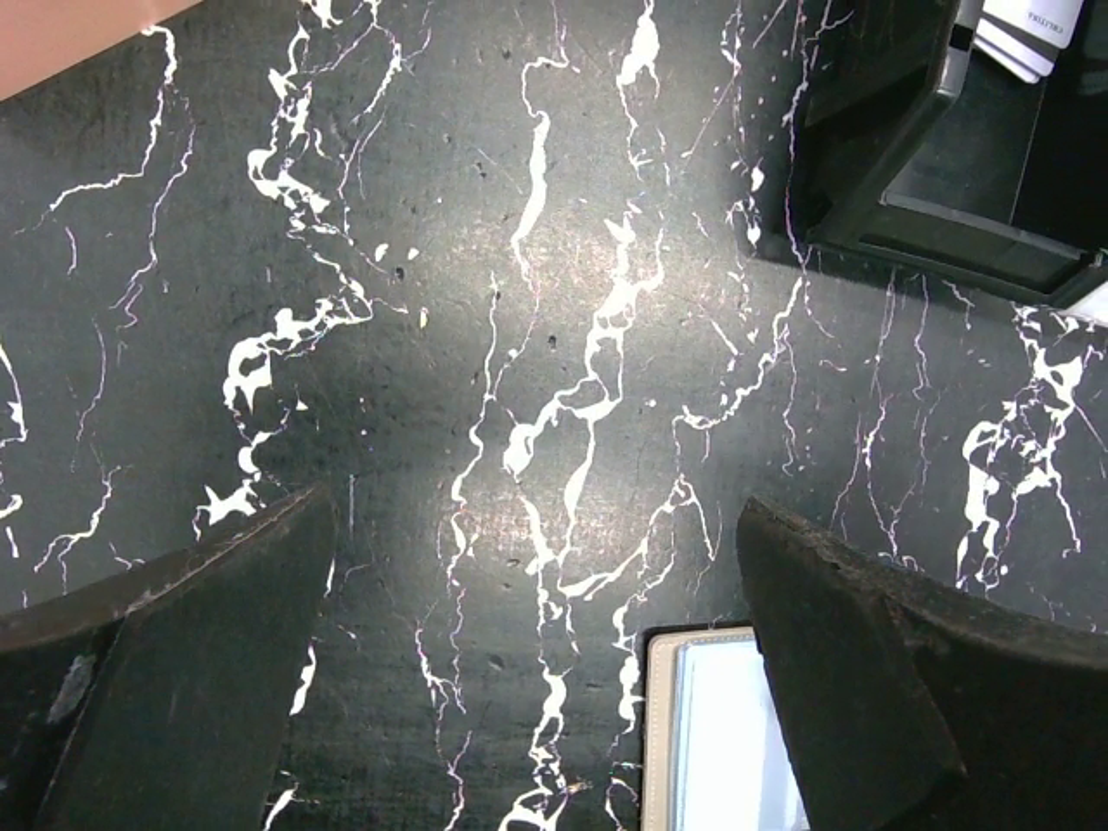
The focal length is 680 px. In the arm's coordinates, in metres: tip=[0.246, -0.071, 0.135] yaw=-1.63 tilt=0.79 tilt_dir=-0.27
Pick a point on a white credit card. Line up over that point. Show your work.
White credit card: pixel (1056, 30)
Spot straight below the gripper: (475, 436)
Gap right in the image ≈ 0.241 m
Gap up in the image ≈ 0.168 m
Image right, in the arm's axes = (cos(yaw), sin(yaw)) = (cos(-1.63), sin(-1.63)) = (-0.059, -0.998)
Image up, in the arm's axes = (-sin(yaw), cos(yaw)) = (0.998, -0.059)
Move = gap right × image right + gap up × image up = 0.241 × (-0.059, -0.998) + 0.168 × (0.998, -0.059) = (0.153, -0.250) m
Goal = tip + move = (0.246, -0.071) + (0.153, -0.250) = (0.399, -0.321) m
Length of the move = √(0.153² + (-0.250)²) = 0.293 m
Lined up before moving (within 0.02 m)? 0.293 ≥ 0.02, so no
